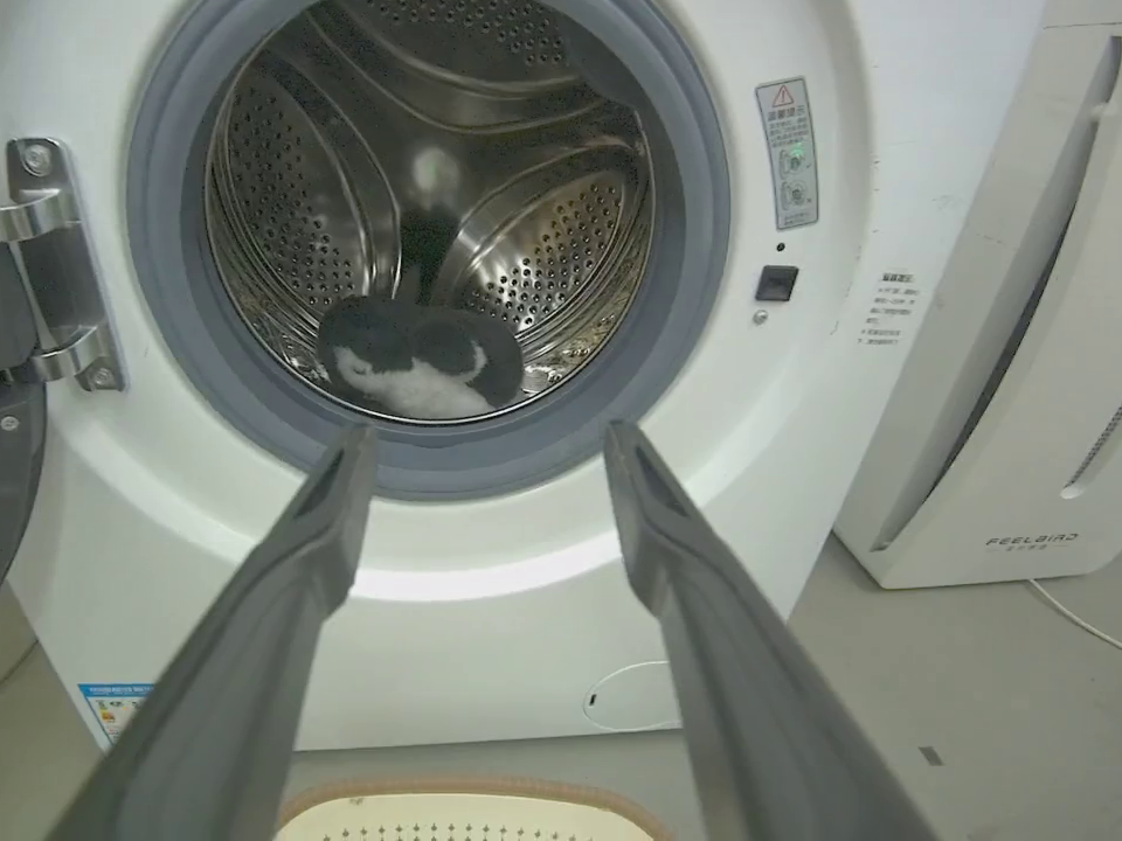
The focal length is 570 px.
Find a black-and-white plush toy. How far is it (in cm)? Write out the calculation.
Position in the image: (426, 360)
Endpoints: (318, 345), (522, 378)
Size in pixels = sqrt((522 - 318)^2 + (378 - 345)^2) = 207 px
Actual size ≈ 16.6 cm
Distance from the camera = focal length * actual size / size in pixels = 570 * 16.6 / 207 = 45.7 cm
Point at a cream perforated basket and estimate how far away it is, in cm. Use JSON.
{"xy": [389, 810], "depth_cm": 39.9}
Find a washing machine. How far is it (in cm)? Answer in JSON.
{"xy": [92, 185], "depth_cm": 29.5}
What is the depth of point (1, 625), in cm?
66.1
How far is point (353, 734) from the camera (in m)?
0.523
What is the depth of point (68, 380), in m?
0.339
